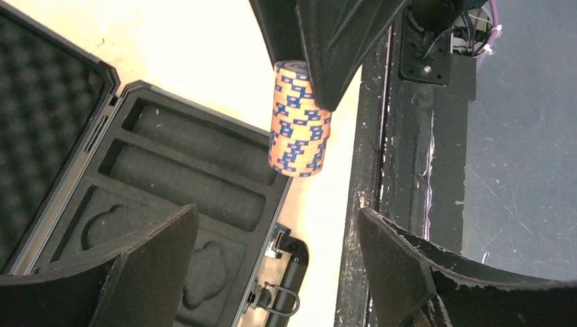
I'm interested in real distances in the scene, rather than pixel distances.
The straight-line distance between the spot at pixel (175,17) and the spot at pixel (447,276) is 0.443 metres.
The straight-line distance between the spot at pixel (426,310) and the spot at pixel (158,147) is 0.300 metres.
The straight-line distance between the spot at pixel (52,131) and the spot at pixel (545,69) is 0.638 metres.
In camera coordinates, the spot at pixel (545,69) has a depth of 0.426 metres.
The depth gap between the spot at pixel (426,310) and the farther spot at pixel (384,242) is 0.031 metres.
